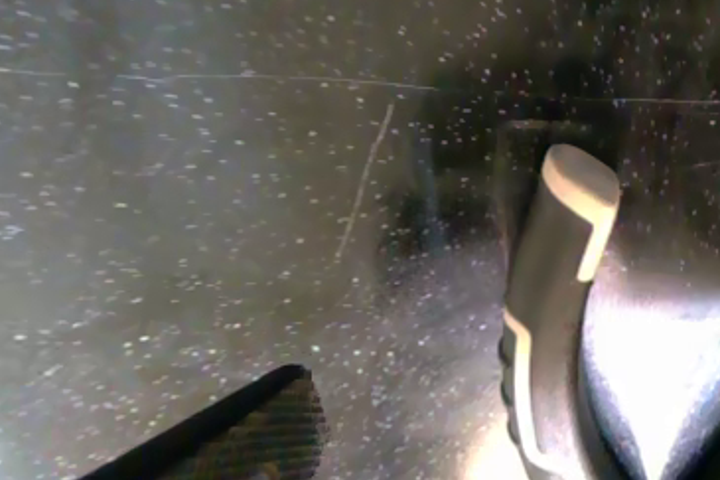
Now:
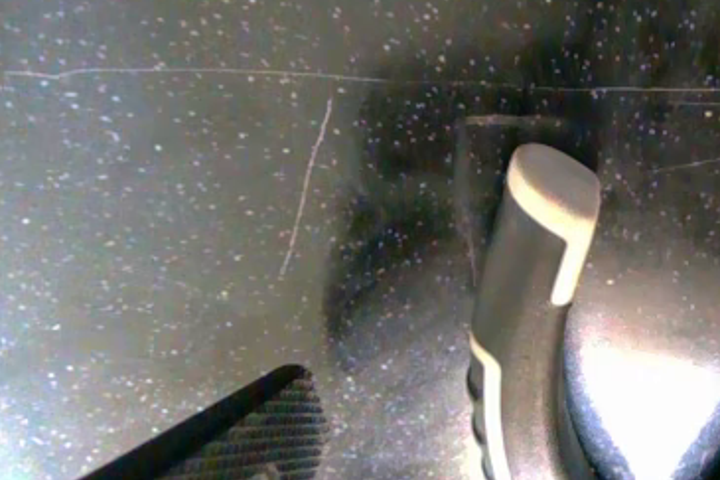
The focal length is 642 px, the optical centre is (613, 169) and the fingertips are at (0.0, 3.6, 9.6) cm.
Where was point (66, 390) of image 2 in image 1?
[138, 358]
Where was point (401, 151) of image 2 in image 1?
[448, 149]
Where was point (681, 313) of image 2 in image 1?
[685, 297]
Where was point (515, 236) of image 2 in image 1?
[546, 225]
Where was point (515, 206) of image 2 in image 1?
[547, 198]
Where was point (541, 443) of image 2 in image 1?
[563, 407]
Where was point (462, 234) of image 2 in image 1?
[497, 223]
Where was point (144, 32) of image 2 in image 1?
[238, 44]
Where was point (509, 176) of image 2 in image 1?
[543, 172]
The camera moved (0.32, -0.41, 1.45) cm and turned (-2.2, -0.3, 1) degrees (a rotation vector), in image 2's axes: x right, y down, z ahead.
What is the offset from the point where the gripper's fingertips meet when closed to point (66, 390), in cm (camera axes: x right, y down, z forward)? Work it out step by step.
Match in image 1: (138, 358)
Lens distortion: small
Without the rotation = (138, 358) rotated by (2.2, 0.3, -1) degrees = (151, 339)
Shift in x = 151 − 66 = 85 px
Pixels from centre = 151 − 613 = -462 px
Depth = (focal length × move right − pixels from centre × move ahead) ÷ shift = (642 × 0.32 − (-462) × 1.45) ÷ 85 = (205.44 − (-669.9)) ÷ 85 = 875.34 ÷ 85 = 10.3 cm
Right of the camera = (x − centre x) × depth ÷ focal length = (66 − 613) × 10.3 ÷ 642 = -8.8 cm
Down from the camera = (y − centre y) × depth ÷ focal length = (390 − 169) × 10.3 ÷ 642 = 3.5 cm
From the fingertips = (right, down, depth) − fingertips = (-8.8, 3.5, 10.3) − (0.0, 3.6, 9.6) = (-8.8, -0.1, 0.7) cm
Would closing now pinch that exact spot? no
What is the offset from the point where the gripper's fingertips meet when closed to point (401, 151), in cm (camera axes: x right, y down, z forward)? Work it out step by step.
Match in image 1: (448, 149)
Lens distortion: small
Without the rotation = (448, 149) rotated by (2.2, 0.3, -1) degrees = (451, 127)
Shift in x = 451 − 401 = 50 px
Pixels from centre = 451 − 613 = -162 px
Depth = (focal length × move right − pixels from centre × move ahead) ÷ shift = (642 × 0.32 − (-162) × 1.45) ÷ 50 = (205.44 − (-234.9)) ÷ 50 = 440.34 ÷ 50 = 8.8 cm
Right of the camera = (x − centre x) × depth ÷ focal length = (401 − 613) × 8.8 ÷ 642 = -2.9 cm
Down from the camera = (y − centre y) × depth ÷ focal length = (151 − 169) × 8.8 ÷ 642 = -0.2 cm
From the fingertips = (right, down, depth) − fingertips = (-2.9, -0.2, 8.8) − (0.0, 3.6, 9.6) = (-2.9, -3.8, -0.8) cm
Would closing now pinch that exact spot? no
